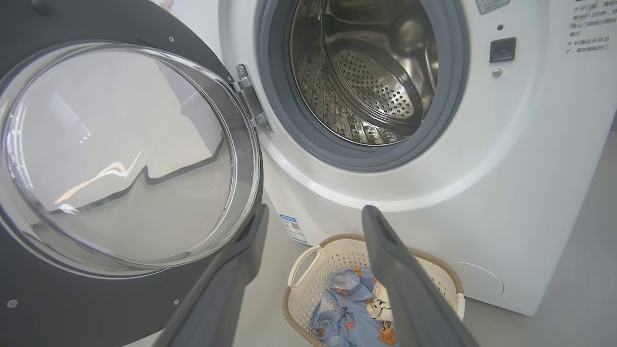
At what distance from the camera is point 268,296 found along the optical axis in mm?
635

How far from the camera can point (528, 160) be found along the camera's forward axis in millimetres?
262

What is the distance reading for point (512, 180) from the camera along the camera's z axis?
0.284 m

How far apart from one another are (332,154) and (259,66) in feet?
0.676

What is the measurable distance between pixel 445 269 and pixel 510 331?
0.172 m

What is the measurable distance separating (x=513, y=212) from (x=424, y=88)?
1.371ft

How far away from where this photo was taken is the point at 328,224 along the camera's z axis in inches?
22.52

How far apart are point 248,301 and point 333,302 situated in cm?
25.2

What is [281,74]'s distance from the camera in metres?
0.450

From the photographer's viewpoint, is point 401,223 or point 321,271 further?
point 321,271

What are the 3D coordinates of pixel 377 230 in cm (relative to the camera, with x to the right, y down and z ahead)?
(2.5, 1.4, 8.5)

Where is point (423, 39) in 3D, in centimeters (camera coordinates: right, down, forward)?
(26.8, -35.0, 53.7)

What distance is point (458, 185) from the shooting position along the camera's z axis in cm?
33.7

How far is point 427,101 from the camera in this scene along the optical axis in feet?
2.024

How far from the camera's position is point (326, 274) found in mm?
551

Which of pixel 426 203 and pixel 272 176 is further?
pixel 272 176

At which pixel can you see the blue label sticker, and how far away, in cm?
[292,228], 69.7 cm

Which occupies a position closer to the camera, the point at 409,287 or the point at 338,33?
the point at 409,287

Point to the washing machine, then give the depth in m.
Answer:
[530,169], 0.265 m
